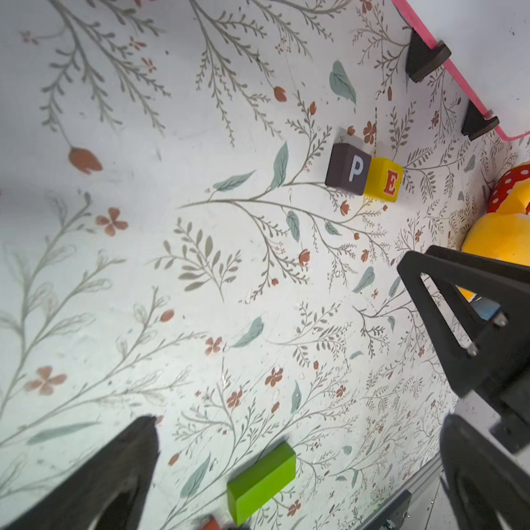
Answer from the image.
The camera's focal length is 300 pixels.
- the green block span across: 3.4 centimetres
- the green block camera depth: 24.4 centimetres
